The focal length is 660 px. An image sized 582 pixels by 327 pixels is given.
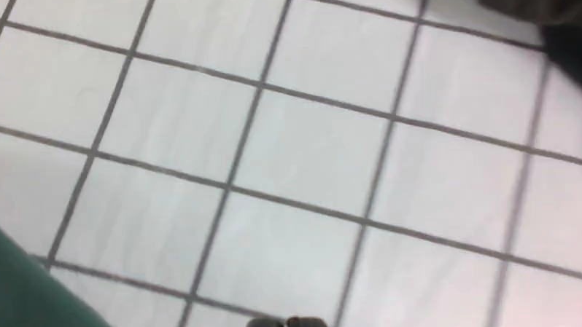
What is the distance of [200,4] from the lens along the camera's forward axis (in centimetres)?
25.0

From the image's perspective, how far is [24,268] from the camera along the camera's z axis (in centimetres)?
20.6

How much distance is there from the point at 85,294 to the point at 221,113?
7.7 centimetres

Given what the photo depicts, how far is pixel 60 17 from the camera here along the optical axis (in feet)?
0.805

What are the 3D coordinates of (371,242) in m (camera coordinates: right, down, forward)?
(0.027, 0.027, 0.221)

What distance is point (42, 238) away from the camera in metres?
0.215

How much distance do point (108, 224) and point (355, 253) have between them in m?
0.083

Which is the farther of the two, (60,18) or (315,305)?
(60,18)

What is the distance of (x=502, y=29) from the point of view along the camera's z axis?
25.3 cm

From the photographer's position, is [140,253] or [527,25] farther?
[527,25]

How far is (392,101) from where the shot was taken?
24.0cm

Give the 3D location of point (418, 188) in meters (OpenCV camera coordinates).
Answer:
(0.044, 0.009, 0.229)

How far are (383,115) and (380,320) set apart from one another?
0.073m

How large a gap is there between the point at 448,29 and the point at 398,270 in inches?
3.71

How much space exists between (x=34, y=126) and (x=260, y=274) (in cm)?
9.5

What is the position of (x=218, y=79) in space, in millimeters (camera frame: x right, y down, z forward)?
(-26, -30, 239)

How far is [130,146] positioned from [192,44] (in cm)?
4.5

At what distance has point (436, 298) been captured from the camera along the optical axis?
0.216 metres

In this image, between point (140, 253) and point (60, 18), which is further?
point (60, 18)

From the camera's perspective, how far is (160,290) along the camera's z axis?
21.1cm

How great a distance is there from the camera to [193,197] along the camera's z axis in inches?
8.80
